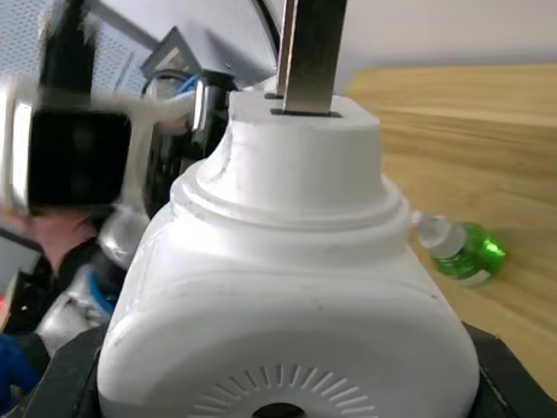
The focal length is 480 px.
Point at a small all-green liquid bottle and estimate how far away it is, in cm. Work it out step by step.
Pixel: (468, 253)
Edge pixels: (441, 274), (467, 223)
Apparent span = √((467 − 441)² + (274 − 223)²) = 57 px
Real span ≈ 4.4 cm
Depth = focal length × real span / apparent span = 480 × 4.4 / 57 = 37.1 cm
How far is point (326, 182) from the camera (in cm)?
6.4
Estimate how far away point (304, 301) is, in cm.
6.2
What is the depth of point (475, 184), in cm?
39.3
